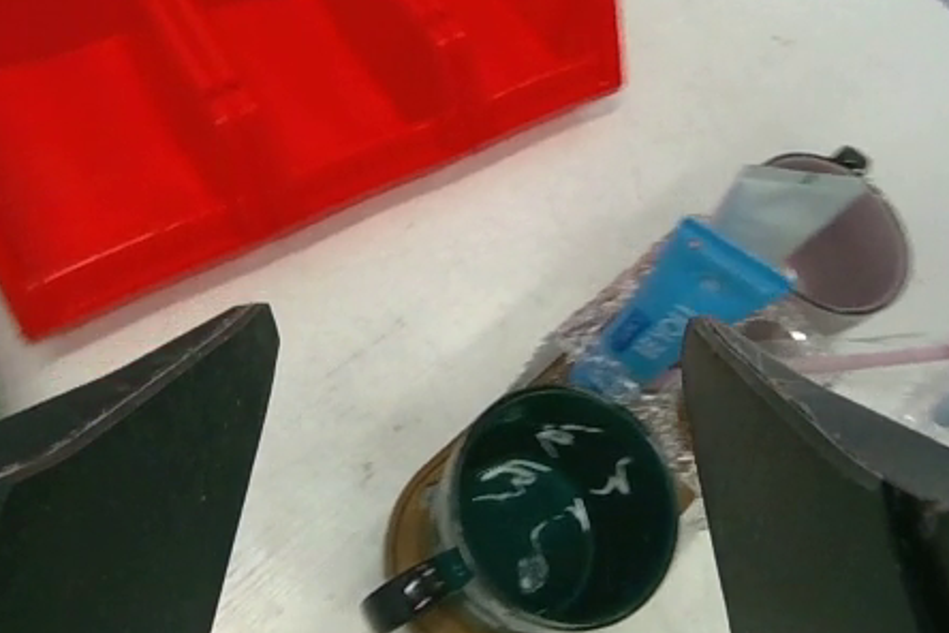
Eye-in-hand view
how far ahead of the gripper tips is the green mug along its axis
Roughly 6.0 cm.

